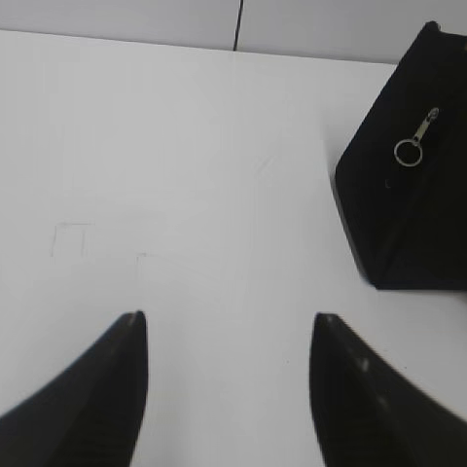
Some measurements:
Would lining up on the bag seen at 432,175 mean heading right? Write 1 for yes and 0 for no. -> 1
What's the camera depth reading for the bag seen at 432,175? Use a full sentence. -> Seen from the camera, the bag seen at 432,175 lies at a depth of 371 mm.
